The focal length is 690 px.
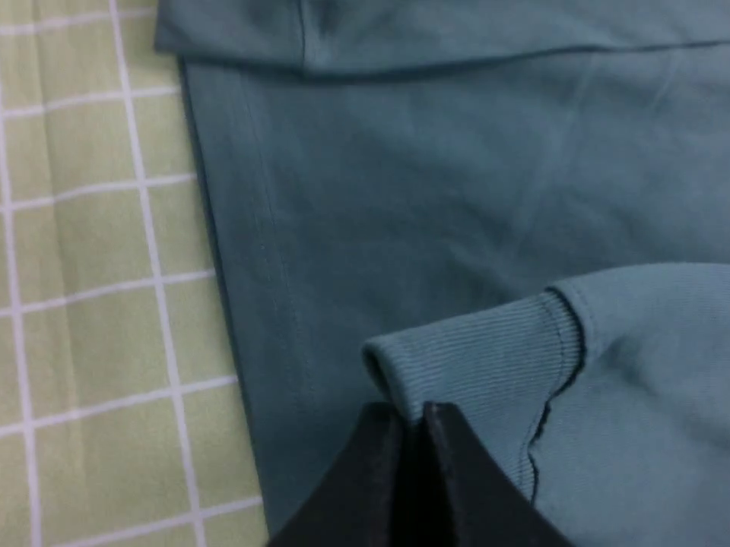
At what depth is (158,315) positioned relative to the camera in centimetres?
23.5

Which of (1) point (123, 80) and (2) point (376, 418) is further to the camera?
(1) point (123, 80)

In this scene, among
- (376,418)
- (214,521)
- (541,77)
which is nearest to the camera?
(376,418)

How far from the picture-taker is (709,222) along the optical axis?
0.857ft

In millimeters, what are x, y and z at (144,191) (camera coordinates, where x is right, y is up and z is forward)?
(-79, 29, 251)

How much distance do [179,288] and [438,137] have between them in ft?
0.365

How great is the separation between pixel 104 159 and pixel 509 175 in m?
0.150

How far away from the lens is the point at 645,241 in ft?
0.847

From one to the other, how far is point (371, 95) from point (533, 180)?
71 millimetres

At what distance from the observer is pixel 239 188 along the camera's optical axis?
9.90 inches

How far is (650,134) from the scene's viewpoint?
0.272m

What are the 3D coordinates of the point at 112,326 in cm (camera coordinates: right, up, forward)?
(-8.4, -1.8, 23.3)

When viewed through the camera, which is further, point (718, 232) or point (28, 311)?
point (718, 232)

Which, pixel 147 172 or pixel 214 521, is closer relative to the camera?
pixel 214 521

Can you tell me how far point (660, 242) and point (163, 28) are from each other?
0.206m

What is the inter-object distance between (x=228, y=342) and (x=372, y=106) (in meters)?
0.107

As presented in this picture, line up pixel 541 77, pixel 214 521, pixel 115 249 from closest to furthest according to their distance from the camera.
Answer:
pixel 214 521
pixel 115 249
pixel 541 77

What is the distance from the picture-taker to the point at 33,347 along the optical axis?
230 mm

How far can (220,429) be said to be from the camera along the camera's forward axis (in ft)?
0.732

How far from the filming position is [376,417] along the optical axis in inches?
4.25

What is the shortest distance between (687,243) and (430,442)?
0.199m

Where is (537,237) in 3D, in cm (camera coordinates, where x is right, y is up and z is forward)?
(6.5, 1.4, 25.5)

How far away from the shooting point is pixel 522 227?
0.256m
